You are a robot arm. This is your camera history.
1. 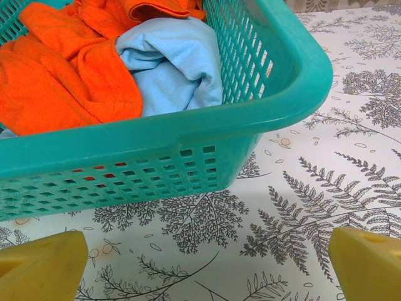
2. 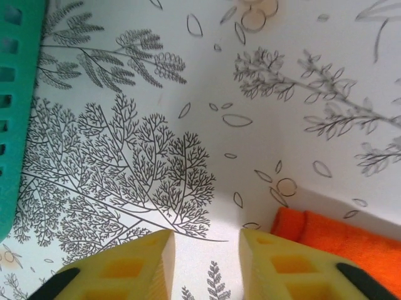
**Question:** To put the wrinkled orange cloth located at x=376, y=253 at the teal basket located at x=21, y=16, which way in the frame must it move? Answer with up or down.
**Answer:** Up.

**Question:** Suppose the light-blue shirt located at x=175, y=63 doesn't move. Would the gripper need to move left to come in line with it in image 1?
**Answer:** Yes.

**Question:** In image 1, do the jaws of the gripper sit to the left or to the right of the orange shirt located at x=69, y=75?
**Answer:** Right.

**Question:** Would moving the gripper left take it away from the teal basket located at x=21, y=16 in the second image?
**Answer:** No.

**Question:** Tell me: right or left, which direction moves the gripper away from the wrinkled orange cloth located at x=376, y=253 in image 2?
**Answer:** Left.

